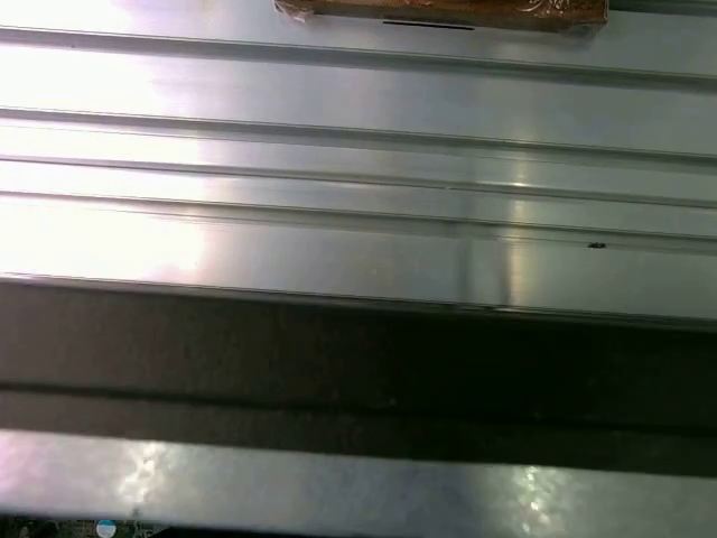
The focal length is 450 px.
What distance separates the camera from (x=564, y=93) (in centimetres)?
21.6

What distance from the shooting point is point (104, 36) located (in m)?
0.215

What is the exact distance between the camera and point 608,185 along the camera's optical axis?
0.217m

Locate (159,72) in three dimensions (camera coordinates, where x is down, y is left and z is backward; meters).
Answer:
(-0.098, 0.096, -0.215)

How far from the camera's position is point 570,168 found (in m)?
0.217

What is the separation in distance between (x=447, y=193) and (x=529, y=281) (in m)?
0.059

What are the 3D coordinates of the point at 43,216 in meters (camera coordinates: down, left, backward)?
(-0.028, 0.154, -0.217)

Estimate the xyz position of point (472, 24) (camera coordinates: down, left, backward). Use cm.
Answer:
(-12.1, -5.6, -21.3)

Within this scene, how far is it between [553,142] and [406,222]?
82mm

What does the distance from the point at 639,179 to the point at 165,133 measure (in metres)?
0.234

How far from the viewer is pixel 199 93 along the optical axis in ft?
0.704

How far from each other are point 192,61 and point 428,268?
153 millimetres

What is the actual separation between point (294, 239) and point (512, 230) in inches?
4.22

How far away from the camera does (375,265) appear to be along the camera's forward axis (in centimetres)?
21.8

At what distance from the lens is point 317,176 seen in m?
0.217

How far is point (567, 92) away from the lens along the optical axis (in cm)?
21.6

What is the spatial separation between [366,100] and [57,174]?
15.6 cm

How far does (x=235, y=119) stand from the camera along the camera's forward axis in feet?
0.704
